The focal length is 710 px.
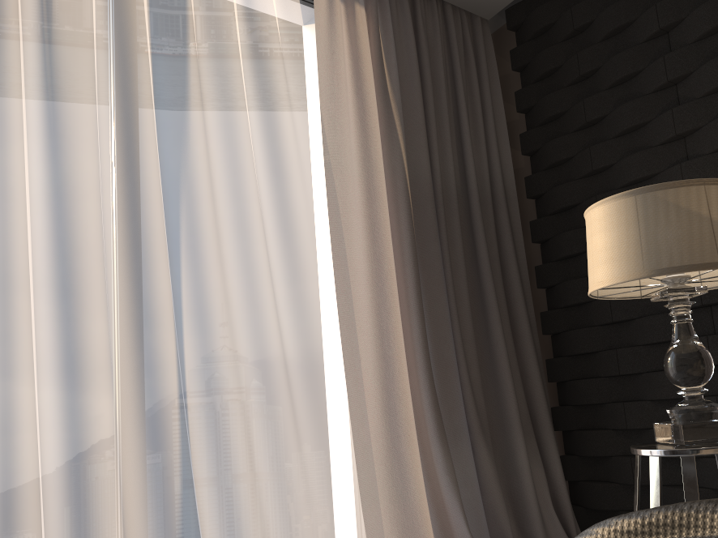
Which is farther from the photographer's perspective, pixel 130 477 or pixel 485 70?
pixel 485 70

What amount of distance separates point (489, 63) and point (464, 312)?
124 cm

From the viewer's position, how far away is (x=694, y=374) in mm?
1698

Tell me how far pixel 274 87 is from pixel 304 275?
659mm

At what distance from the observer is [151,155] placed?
218 cm

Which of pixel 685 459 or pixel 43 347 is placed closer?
pixel 685 459

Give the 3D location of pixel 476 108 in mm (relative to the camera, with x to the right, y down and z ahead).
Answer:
(522, -709, 3126)

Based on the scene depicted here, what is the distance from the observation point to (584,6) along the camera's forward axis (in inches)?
109

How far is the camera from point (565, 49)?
9.48 ft

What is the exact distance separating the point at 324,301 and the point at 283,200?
1.22 feet

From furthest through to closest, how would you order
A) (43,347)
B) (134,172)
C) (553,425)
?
(553,425) > (134,172) > (43,347)

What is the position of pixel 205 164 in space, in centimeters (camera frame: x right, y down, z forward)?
(-47, -32, 231)

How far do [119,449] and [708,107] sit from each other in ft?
6.89

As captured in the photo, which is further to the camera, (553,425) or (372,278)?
(553,425)

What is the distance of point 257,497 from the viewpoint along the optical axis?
7.24 ft

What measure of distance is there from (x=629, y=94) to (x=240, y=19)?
144 cm

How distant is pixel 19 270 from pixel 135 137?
1.69 feet

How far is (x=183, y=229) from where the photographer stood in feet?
7.47

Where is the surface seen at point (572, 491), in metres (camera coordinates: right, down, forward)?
(0.86, 0.91, 2.81)

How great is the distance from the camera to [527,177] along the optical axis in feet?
9.99

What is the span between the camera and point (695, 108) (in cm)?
230

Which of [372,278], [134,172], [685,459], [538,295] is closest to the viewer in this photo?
[685,459]

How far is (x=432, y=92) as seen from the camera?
2.95 meters
